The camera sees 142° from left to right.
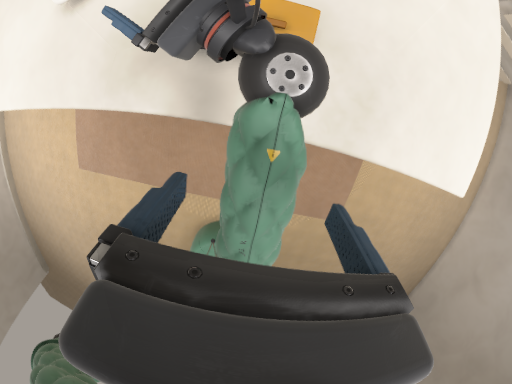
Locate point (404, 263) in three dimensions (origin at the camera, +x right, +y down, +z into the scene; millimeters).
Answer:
(1487, 716, 1618)

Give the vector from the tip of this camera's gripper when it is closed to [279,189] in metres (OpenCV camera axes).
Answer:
(0.019, -0.008, 0.040)

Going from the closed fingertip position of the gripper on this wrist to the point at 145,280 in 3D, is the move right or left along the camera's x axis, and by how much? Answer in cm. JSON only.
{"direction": "left", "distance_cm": 3.4}

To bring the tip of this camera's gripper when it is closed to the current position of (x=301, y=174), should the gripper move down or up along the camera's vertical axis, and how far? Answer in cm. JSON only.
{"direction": "up", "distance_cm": 2.4}

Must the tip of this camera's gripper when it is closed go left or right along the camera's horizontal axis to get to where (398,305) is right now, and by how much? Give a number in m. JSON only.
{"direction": "right", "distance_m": 0.049}

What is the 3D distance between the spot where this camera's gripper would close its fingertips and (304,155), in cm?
7.0

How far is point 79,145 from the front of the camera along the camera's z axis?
3.657 feet

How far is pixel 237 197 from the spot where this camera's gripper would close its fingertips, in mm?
53

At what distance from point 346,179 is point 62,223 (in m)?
2.631

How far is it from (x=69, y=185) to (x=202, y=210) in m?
1.264

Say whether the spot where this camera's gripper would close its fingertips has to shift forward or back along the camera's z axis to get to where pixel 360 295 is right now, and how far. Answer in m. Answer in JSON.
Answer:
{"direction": "back", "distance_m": 0.094}

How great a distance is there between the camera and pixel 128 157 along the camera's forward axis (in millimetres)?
1168

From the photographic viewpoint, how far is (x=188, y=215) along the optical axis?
1.366 m

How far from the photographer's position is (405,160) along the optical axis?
1.199 ft

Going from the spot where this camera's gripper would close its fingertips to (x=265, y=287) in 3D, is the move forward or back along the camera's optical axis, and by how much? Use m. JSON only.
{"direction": "back", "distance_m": 0.096}

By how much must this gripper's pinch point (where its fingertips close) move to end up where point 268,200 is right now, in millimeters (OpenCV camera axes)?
(9, 2, 46)

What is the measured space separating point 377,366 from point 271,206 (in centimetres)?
17.3

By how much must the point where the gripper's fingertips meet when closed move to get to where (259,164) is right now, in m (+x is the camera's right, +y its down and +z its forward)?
(0.000, -0.030, 0.025)

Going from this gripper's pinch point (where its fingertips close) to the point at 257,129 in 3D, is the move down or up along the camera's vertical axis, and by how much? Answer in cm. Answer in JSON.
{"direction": "up", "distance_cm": 5.8}

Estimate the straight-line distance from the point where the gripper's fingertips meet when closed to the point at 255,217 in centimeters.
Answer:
5.4
